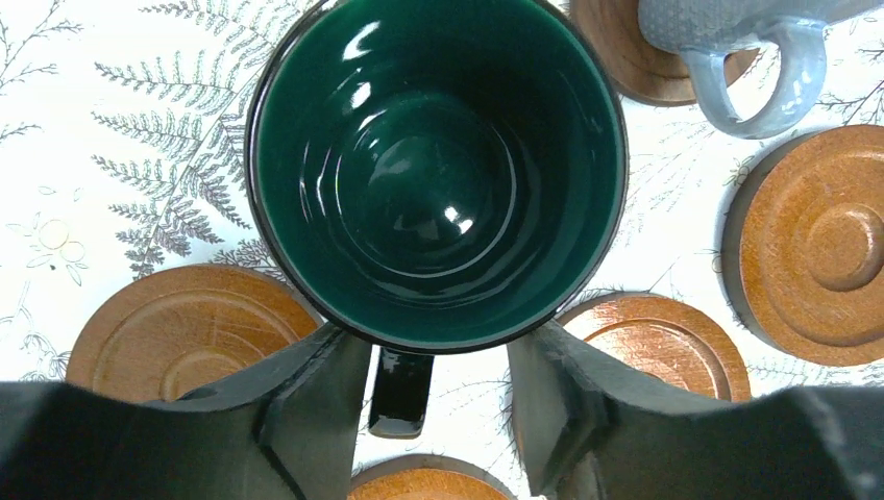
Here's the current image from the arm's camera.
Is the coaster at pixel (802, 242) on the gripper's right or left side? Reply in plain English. Right.
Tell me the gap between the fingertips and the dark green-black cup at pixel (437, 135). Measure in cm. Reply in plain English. Something like 5.7 centimetres.
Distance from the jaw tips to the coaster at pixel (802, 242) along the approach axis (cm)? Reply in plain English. 5.2 centimetres in the pointing direction.
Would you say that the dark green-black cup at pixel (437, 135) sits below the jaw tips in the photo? No.
